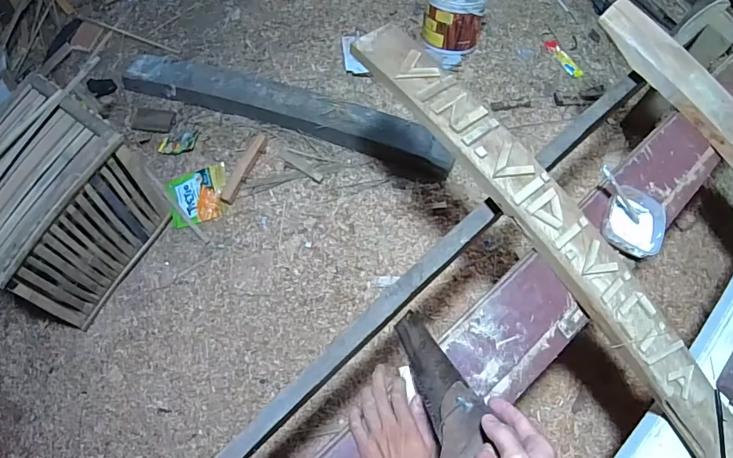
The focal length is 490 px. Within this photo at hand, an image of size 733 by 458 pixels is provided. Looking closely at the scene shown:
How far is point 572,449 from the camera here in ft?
3.010

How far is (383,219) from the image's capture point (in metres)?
1.278

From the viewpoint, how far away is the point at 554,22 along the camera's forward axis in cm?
165.0

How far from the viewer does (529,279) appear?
633mm

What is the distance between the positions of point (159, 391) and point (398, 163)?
858 millimetres

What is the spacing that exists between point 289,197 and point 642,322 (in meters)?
0.942

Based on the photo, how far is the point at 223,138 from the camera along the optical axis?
4.454 feet

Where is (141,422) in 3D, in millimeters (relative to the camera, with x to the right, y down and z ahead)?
(-580, 449, 1074)

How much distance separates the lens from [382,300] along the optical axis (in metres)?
0.660

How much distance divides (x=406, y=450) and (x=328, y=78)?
1223 mm

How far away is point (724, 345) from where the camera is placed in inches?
24.47

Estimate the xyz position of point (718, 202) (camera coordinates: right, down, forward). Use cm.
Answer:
(105.3, -14.1, 122.6)

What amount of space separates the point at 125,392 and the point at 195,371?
0.206m

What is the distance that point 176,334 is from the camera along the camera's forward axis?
46.24 inches

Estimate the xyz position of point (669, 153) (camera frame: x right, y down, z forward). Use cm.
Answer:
(51.2, -15.6, 73.1)

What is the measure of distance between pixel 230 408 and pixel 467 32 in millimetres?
1255

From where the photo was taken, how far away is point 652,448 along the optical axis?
0.566 meters
